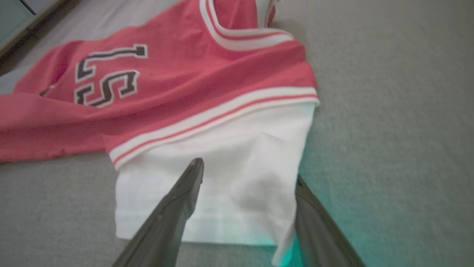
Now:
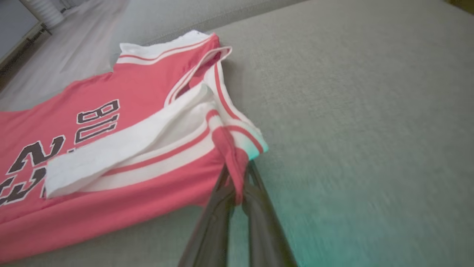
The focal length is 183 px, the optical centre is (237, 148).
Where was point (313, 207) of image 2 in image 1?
[432, 214]
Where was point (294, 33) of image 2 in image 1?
[395, 12]
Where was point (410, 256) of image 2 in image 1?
out of view
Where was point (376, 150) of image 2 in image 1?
out of view
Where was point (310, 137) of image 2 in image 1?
[429, 133]
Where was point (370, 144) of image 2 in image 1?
out of view
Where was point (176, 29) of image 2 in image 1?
out of view
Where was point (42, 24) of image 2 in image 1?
out of view
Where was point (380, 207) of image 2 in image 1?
out of view
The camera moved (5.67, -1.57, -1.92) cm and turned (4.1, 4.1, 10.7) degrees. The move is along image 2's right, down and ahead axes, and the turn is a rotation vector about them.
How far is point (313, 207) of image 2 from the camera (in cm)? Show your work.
Match in image 1: (432, 214)
Lens distortion: too large to triangulate
Depth ≈ 12.0 cm
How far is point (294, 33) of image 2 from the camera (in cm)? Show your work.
Match in image 1: (395, 12)
Lens distortion: too large to triangulate
Depth ≈ 22.6 cm
